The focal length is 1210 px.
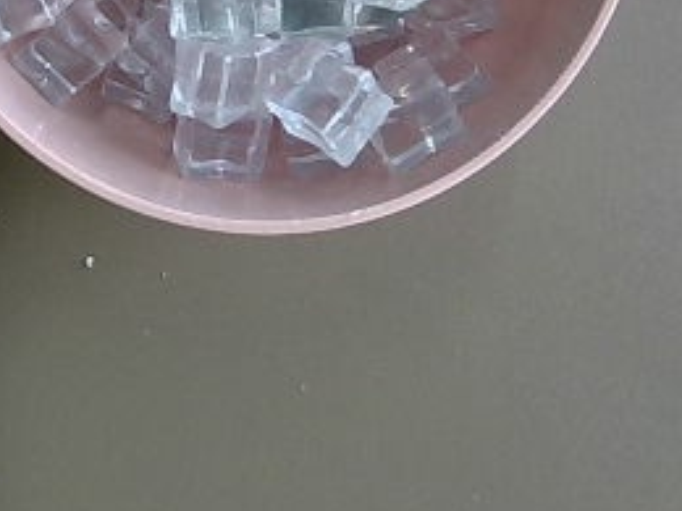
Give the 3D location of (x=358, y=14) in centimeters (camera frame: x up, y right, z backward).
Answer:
(6.6, 0.5, -33.1)

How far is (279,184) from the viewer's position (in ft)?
1.138

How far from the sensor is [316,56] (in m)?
0.323

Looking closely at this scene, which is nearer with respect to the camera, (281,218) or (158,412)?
(281,218)

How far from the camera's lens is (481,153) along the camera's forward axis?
318 mm

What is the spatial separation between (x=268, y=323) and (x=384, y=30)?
113 millimetres

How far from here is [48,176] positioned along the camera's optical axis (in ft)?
1.299

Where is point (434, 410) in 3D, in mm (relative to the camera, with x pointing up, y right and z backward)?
(-52, 31, -424)

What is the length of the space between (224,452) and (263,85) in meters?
0.145

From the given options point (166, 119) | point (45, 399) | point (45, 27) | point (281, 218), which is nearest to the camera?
point (281, 218)

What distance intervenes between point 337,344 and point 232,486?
59 mm

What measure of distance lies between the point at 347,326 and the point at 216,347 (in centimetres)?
4.5

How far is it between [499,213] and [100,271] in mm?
136

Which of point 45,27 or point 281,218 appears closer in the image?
point 281,218

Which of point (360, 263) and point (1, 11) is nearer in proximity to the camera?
point (1, 11)

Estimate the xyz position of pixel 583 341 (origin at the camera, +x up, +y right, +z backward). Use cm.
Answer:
(-2.9, 8.2, -42.9)

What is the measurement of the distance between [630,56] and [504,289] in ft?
0.297

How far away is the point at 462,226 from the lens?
0.419 m

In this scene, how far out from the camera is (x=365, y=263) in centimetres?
41.5

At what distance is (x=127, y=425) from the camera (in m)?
0.409

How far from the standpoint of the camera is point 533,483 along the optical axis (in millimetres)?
432

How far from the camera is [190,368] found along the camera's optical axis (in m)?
0.410

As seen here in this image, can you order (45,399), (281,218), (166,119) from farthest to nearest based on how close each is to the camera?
(45,399), (166,119), (281,218)
